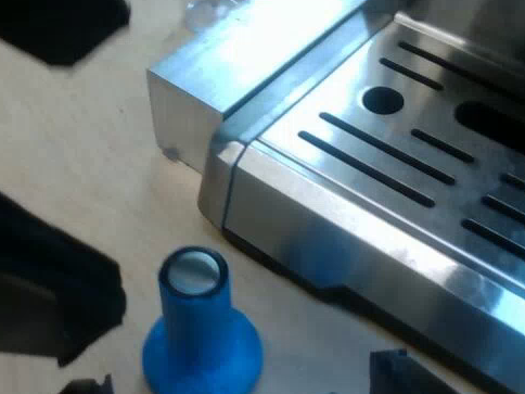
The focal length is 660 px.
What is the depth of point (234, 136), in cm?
28.8
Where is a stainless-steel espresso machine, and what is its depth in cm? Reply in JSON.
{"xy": [393, 155], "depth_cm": 27.9}
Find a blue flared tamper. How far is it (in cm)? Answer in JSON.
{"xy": [199, 340], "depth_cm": 24.1}
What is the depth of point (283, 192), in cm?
27.2
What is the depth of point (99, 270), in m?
0.107
